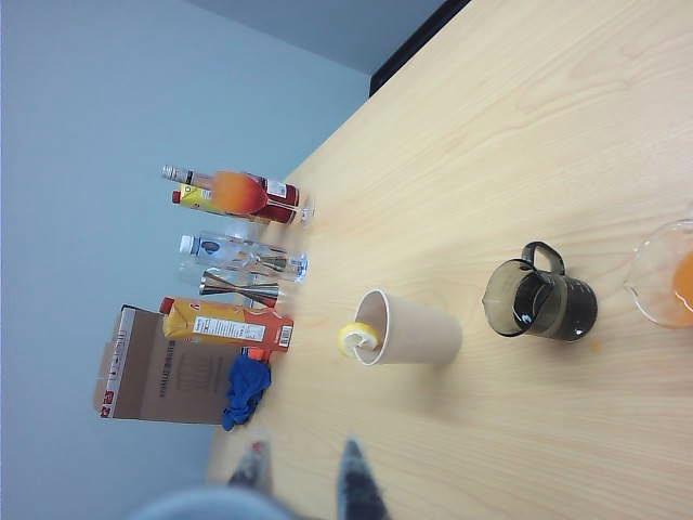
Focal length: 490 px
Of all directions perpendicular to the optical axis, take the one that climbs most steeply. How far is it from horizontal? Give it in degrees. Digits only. 66
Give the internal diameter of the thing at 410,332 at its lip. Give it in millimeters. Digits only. 66
